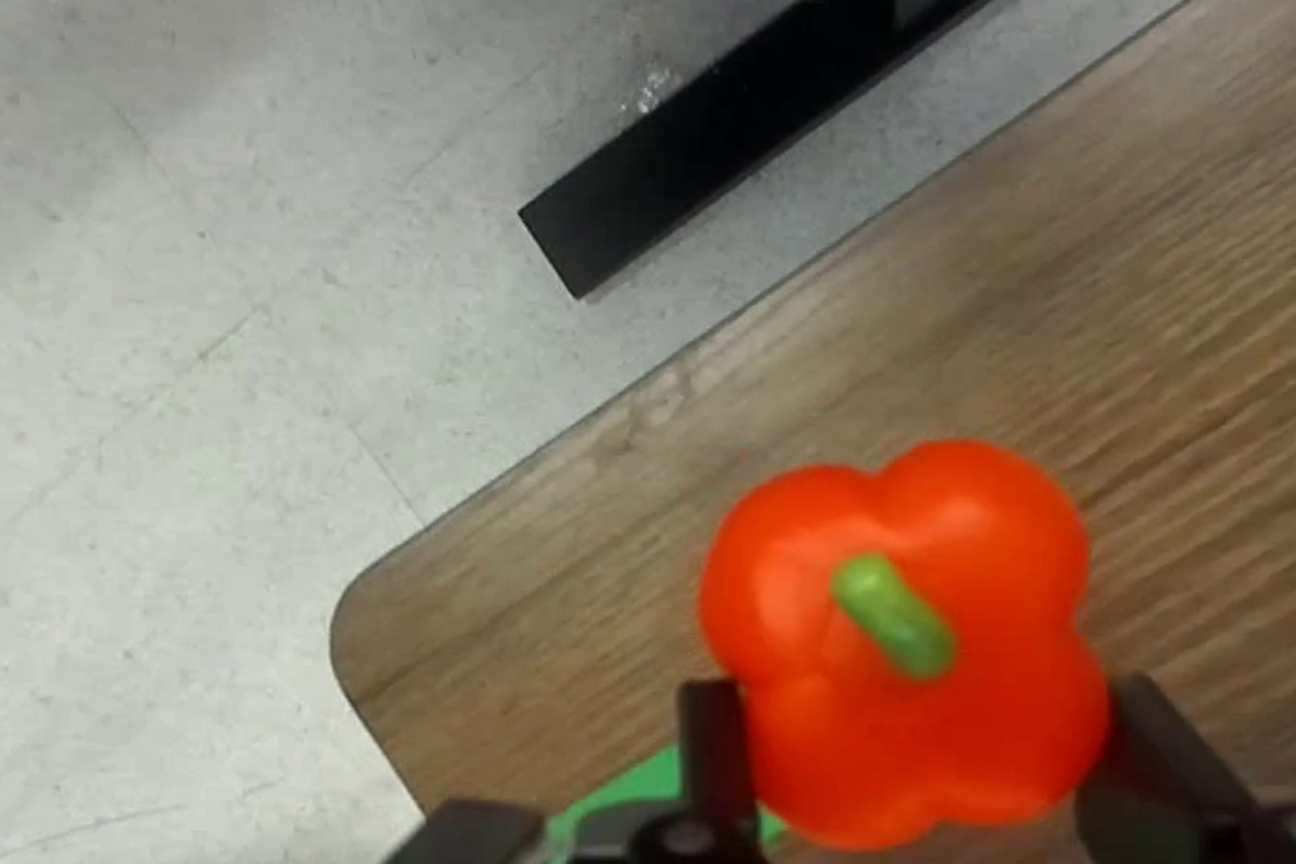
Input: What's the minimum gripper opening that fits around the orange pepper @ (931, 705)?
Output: 40 mm
